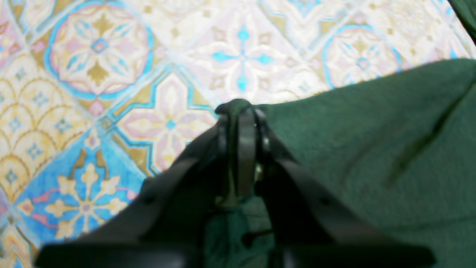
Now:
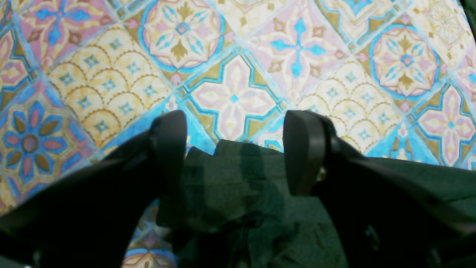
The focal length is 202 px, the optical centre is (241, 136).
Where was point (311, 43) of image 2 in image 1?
[257, 52]
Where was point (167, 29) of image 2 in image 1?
[80, 48]
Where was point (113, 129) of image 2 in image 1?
[23, 179]
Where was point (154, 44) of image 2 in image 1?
[64, 67]
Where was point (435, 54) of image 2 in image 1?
[395, 53]
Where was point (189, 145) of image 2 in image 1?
[120, 188]
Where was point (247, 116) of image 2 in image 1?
[187, 144]
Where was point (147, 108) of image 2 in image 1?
[60, 148]
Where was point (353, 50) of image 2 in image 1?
[305, 56]
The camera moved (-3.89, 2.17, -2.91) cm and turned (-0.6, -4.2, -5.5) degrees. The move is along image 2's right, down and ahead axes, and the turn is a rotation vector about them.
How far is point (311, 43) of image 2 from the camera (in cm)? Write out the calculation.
Match in image 1: (257, 52)
Lens distortion: small
Corrected for the turn = (257, 52) rotated by (0.6, 4.2, 5.5) degrees = (280, 51)
Disparity in x = 280 - 311 = -31 px
Pixels from centre = 280 - 241 = 39 px
Depth = (focal length × move right - pixels from centre × move ahead) / disparity = (202 × (-3.89) - 39 × (-2.91)) / (-31) = (-785.78 - (-113.49)) / (-31) = -672.29 / (-31) = 21.7 cm
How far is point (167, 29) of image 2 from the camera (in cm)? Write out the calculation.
Match in image 1: (80, 48)
Lens distortion: small
Corrected for the turn = (80, 48) rotated by (0.6, 4.2, 5.5) degrees = (111, 36)
Disparity in x = 111 - 167 = -56 px
Pixels from centre = 111 - 241 = -130 px
Depth = (focal length × move right - pixels from centre × move ahead) / disparity = (202 × (-3.89) - (-130) × (-2.91)) / (-56) = (-785.78 - 378.3) / (-56) = -1164.08 / (-56) = 20.8 cm
